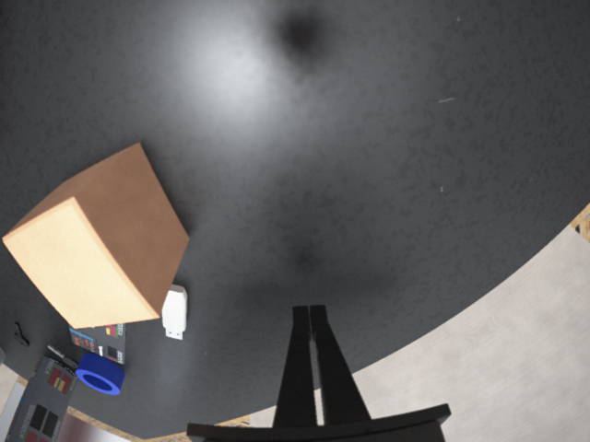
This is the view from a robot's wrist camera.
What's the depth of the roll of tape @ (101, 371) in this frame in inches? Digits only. 7.8
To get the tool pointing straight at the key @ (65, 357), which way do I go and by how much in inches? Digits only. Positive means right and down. [-9.4, 4.4]
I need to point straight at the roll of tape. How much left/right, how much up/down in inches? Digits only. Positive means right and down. [-7.1, 4.0]
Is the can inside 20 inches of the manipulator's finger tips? Yes
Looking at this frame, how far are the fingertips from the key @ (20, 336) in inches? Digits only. 12.3
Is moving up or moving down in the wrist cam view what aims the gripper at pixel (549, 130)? up
